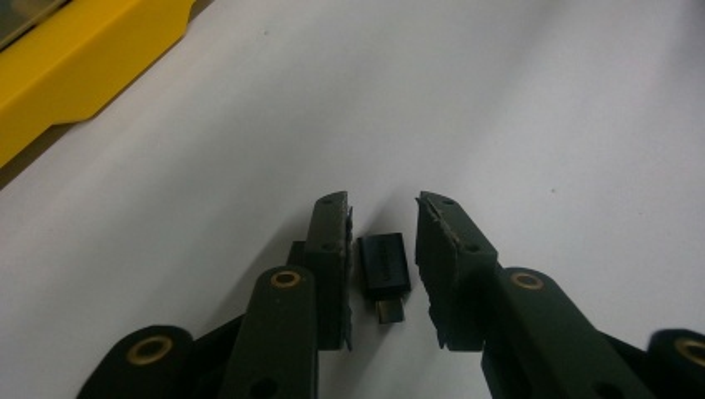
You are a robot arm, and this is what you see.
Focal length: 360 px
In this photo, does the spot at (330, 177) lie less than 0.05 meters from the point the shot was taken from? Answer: Nope
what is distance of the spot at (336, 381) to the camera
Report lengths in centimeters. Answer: Close to 10.5 centimeters.
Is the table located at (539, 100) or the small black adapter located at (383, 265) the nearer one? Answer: Closer: the small black adapter
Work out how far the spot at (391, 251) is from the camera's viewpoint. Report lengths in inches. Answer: It's roughly 4.4 inches from the lens.
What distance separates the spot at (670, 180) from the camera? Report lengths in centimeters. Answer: It's about 13.7 centimeters away.
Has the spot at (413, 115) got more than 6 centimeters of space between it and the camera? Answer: Yep
